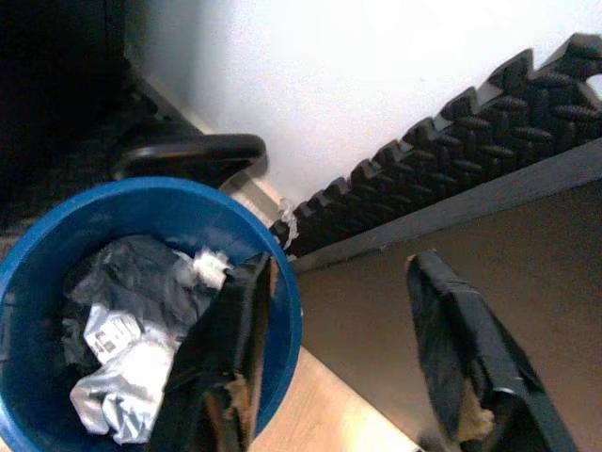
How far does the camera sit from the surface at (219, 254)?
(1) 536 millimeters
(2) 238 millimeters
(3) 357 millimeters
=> (1) 536 millimeters
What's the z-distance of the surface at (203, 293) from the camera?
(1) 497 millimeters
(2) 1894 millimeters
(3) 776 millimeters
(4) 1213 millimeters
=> (1) 497 millimeters
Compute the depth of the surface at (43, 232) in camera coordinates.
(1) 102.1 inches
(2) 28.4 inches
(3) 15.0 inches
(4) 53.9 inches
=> (3) 15.0 inches
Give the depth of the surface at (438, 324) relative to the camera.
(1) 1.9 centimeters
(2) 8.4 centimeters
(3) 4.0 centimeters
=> (2) 8.4 centimeters
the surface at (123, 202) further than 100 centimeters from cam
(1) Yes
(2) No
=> (2) No
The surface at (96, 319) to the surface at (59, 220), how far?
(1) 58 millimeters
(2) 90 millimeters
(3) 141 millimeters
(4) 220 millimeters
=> (3) 141 millimeters
